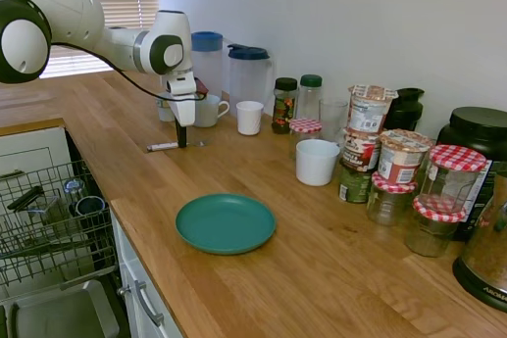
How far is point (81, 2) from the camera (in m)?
0.610
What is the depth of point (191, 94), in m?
0.927
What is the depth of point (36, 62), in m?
0.516
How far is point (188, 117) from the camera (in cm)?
93.8
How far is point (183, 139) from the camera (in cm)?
106.4
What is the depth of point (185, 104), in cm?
92.3
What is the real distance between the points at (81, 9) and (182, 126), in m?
0.453
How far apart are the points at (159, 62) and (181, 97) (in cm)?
11.1
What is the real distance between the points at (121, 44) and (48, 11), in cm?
29.0
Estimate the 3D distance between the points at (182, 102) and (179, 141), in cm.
16.3
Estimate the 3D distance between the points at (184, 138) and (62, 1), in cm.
52.1
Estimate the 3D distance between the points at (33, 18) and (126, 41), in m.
0.361
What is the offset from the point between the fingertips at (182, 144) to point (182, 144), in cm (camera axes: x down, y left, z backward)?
0.2, -0.1, 1.1
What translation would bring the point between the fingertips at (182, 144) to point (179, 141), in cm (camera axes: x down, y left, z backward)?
-0.5, 0.7, 2.1
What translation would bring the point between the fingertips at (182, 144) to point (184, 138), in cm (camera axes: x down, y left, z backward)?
-1.3, -0.7, 2.3
